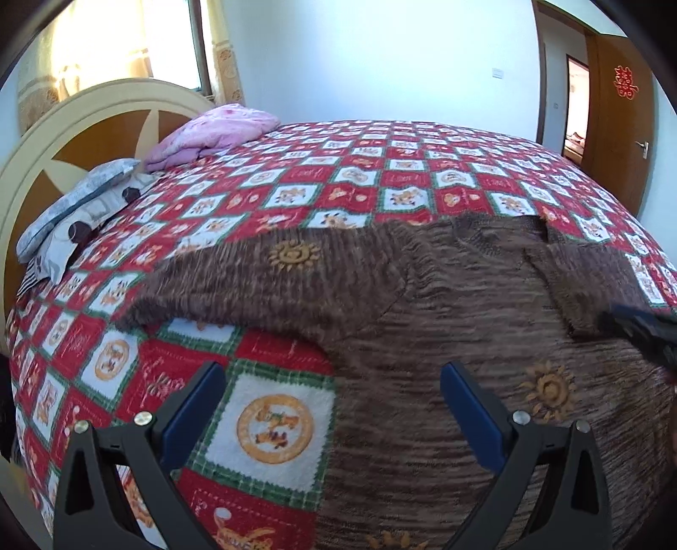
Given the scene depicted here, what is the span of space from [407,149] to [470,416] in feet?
2.16

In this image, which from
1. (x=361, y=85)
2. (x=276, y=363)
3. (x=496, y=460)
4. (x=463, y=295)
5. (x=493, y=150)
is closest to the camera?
(x=496, y=460)

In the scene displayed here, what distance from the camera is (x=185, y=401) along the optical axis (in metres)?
0.07

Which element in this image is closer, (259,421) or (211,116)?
(259,421)

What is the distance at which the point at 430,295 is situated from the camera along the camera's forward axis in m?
0.21

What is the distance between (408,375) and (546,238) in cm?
27.7

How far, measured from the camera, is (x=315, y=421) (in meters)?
0.15

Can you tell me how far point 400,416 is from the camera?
144 mm

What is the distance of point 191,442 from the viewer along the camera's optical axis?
0.07m

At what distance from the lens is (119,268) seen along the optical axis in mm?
308

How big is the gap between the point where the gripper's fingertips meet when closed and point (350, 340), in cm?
5.9

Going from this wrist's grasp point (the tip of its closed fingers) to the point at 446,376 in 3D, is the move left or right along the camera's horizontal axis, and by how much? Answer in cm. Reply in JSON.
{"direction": "right", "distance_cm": 5.1}

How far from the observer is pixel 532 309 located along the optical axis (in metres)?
0.18

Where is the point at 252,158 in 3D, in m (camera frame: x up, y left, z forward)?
(0.382, 0.229, 0.666)

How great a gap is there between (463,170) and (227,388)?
54.6 centimetres

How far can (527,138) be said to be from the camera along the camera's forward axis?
4.762 ft

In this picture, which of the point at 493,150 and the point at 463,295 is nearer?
the point at 463,295

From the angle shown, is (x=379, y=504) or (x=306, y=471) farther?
(x=306, y=471)

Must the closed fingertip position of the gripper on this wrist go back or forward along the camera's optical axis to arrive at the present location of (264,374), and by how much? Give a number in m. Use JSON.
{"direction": "forward", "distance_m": 0.045}

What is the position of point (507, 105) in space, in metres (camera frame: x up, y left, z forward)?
(1.494, -1.442, 1.337)

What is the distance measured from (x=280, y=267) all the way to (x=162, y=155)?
3.430 ft

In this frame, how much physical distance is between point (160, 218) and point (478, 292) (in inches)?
22.09

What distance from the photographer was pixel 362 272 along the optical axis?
0.805 ft

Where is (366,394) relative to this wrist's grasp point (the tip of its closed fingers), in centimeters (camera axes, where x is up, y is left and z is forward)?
(-3.5, -2.3, 2.7)

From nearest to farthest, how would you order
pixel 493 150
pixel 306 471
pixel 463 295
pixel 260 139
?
pixel 306 471 < pixel 463 295 < pixel 493 150 < pixel 260 139

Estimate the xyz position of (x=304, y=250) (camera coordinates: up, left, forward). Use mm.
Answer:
(41, 29, 276)

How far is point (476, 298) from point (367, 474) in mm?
167
